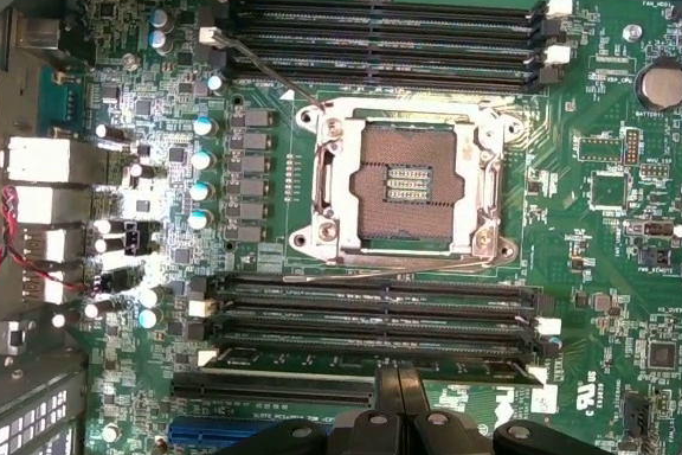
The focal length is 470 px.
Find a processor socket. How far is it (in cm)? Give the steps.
Position in the image: (407, 185)
Endpoints: (312, 180), (498, 187)
Size in pixels = √((498 - 312)² + (187 - 180)²) = 186 px
Actual size ≈ 8.3 cm
Distance = focal length · actual size / size in pixels = 470 · 8.3 / 186 = 21.0 cm
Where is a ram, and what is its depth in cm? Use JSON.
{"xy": [291, 372], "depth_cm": 19.0}
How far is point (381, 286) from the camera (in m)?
0.211
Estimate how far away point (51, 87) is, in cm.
20.5
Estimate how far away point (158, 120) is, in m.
0.214
